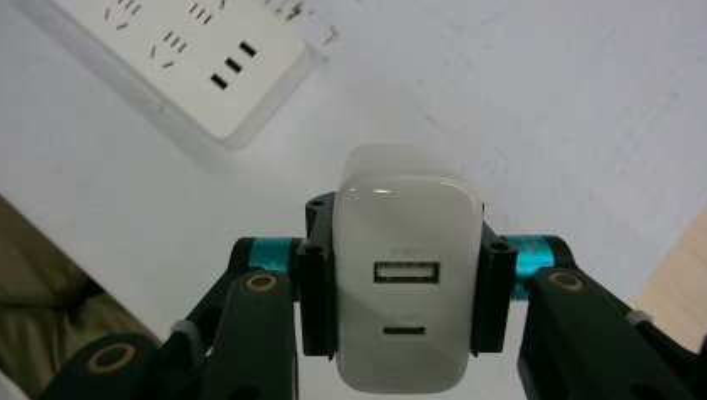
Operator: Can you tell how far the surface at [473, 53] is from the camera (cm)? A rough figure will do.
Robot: 26
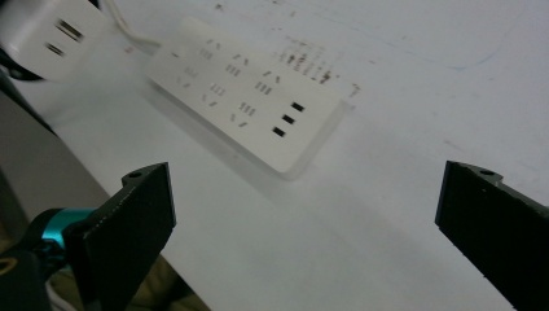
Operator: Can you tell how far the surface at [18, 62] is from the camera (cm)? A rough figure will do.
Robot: 14
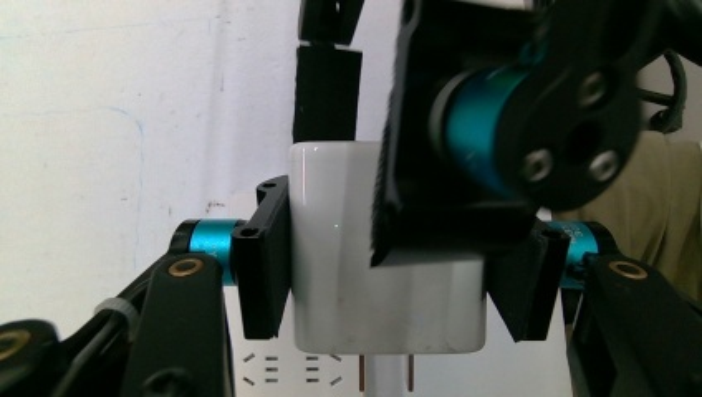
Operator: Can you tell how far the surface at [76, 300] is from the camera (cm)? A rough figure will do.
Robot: 26
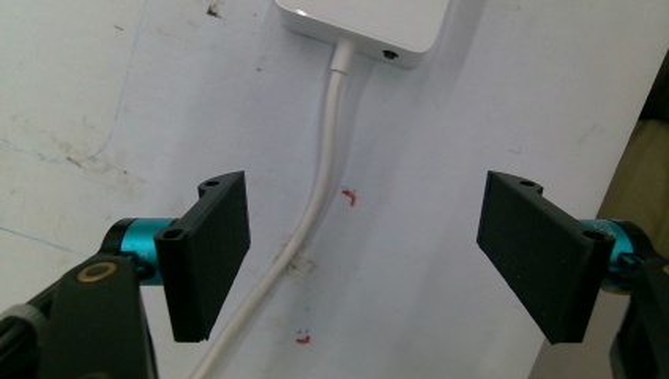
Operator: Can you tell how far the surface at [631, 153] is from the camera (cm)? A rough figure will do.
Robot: 21
